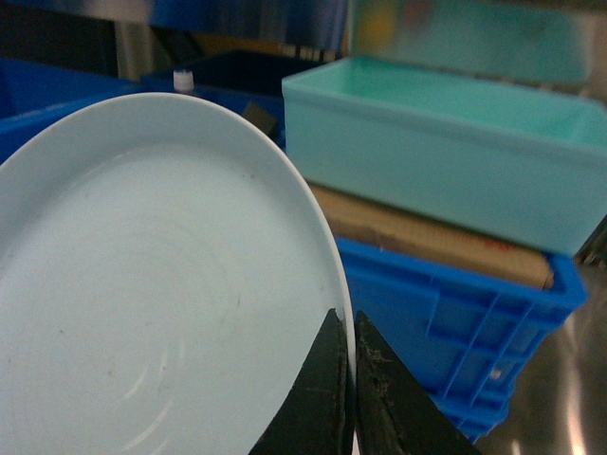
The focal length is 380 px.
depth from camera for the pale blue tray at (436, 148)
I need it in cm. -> 34.6 cm
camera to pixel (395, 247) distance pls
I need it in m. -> 0.354 m
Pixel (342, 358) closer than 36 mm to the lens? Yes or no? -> No
